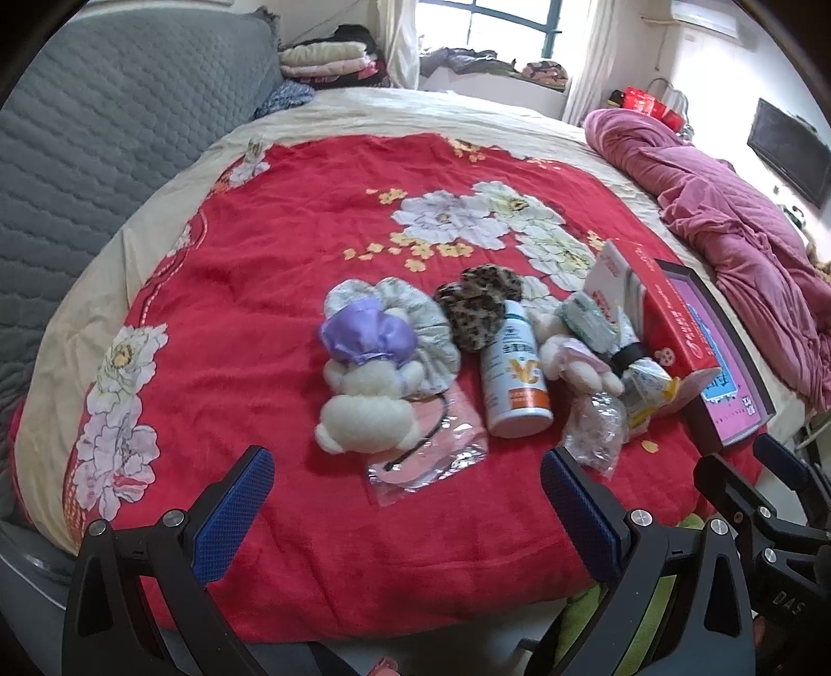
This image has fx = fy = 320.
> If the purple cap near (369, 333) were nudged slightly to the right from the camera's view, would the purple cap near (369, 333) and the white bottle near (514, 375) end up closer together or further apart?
closer together
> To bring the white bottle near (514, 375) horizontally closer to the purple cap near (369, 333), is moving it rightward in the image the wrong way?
yes
